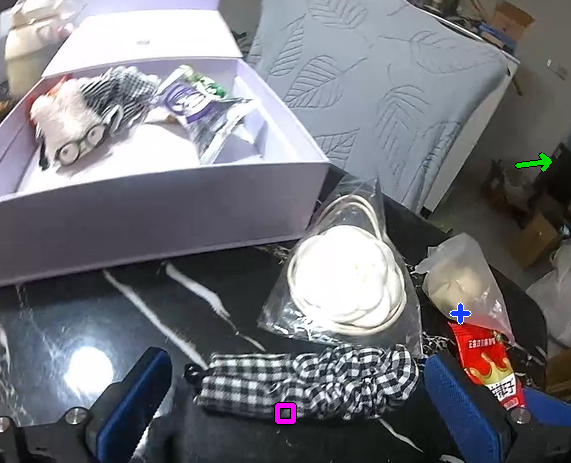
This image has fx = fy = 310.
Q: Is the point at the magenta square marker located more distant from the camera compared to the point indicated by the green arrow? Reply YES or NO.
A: NO
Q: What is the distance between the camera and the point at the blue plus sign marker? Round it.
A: About 0.15 meters
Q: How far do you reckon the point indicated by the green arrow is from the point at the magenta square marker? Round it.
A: About 2.70 meters
